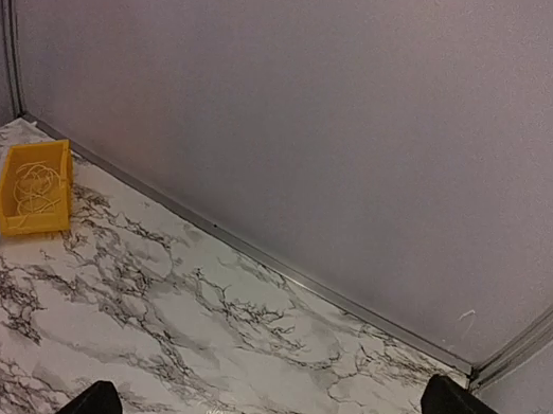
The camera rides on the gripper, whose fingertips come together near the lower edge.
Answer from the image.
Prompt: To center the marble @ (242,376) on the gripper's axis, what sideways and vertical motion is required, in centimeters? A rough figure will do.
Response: 4 cm left / 29 cm down

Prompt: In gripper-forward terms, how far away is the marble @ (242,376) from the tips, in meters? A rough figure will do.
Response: 0.25 m

